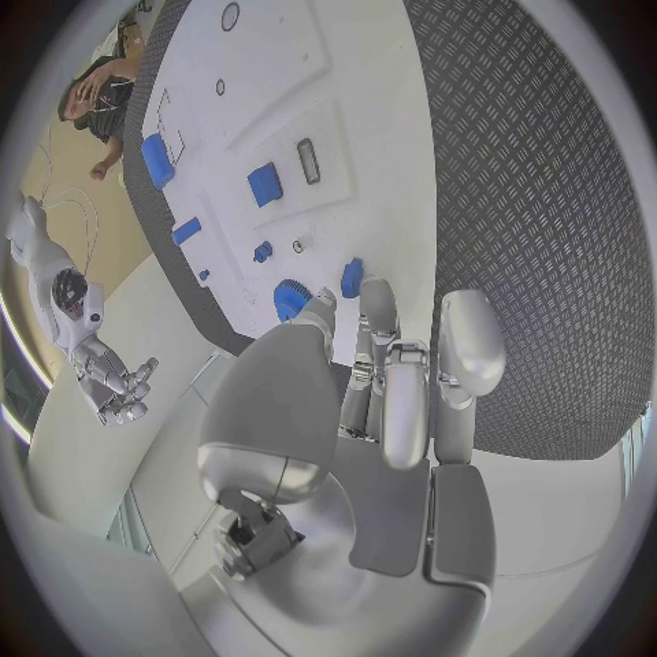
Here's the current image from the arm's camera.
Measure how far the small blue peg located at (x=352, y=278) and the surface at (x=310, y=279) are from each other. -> The distance is about 5.9 cm.
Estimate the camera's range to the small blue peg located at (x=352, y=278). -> The camera is 13.1 cm from the small blue peg located at (x=352, y=278).
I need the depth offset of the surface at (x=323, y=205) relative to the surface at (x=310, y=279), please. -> -5.1 cm.
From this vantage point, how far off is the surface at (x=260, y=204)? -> About 12.0 cm from the camera.
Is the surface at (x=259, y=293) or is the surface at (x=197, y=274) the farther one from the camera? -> The surface at (x=197, y=274) is the more distant one.
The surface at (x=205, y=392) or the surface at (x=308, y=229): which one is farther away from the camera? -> The surface at (x=205, y=392) lies farther out.
